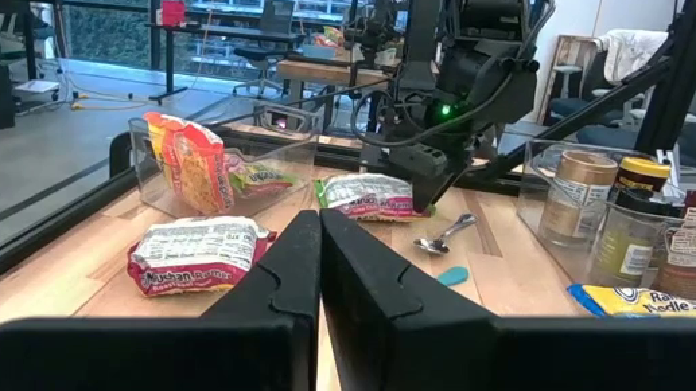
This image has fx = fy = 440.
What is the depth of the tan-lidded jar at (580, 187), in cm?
55.5
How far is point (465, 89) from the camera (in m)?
0.464
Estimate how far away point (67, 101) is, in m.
4.205
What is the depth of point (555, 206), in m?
0.542
